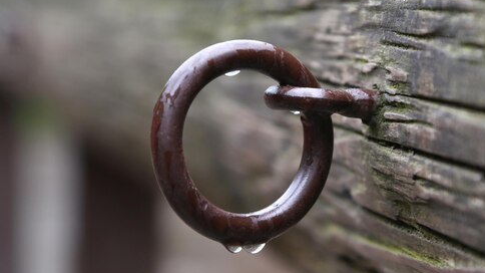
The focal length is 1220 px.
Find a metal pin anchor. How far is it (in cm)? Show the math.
Location: (275, 96)
Endpoints: (180, 217), (311, 74)
Apparent span = √((311 − 180)² + (217 − 74)²) = 194 px
Actual span ≈ 4.7 cm
Distance from the camera = focal length × actual span / apparent span = 1220 × 4.7 / 194 = 29.6 cm
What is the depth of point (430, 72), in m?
0.30
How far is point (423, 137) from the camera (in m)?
0.30
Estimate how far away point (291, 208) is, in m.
0.30
